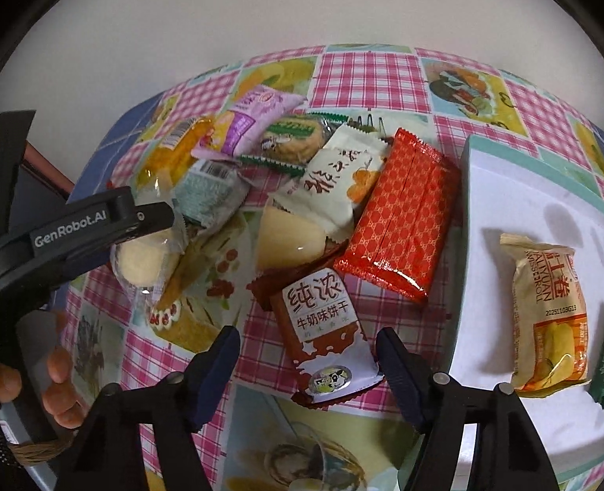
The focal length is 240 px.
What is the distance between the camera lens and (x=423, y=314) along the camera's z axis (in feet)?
0.399

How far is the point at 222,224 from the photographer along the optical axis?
16.8 cm

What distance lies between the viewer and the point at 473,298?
0.374ft

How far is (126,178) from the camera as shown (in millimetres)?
265

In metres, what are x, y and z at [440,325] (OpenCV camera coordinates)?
(0.079, 0.044, 0.116)

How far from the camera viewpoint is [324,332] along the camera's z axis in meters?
0.109

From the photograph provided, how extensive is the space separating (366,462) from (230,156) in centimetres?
23.6

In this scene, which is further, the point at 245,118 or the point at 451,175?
the point at 245,118

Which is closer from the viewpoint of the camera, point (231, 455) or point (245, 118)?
point (231, 455)

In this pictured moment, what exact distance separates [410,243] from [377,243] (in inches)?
0.78

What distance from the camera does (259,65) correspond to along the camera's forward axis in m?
0.273

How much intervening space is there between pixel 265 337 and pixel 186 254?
0.095 metres

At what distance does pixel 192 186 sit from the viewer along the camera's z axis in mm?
172

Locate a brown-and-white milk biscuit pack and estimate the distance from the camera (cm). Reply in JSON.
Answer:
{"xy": [324, 333], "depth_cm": 10.9}

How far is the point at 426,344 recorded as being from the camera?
11.4cm

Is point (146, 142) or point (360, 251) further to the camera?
point (146, 142)

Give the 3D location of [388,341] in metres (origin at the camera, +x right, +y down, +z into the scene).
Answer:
(0.035, 0.039, 0.089)

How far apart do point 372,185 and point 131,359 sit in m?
0.234

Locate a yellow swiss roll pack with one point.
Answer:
(549, 313)
